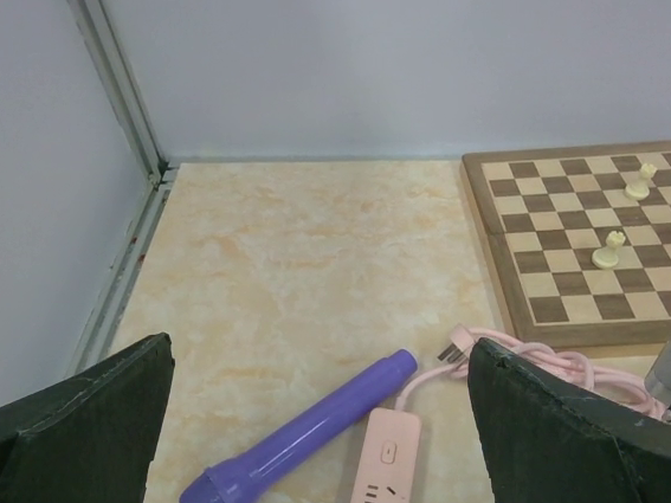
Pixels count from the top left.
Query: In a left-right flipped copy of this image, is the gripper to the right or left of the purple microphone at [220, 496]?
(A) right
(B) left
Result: (B)
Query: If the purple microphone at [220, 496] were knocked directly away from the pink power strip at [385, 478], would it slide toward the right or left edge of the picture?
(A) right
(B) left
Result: (B)
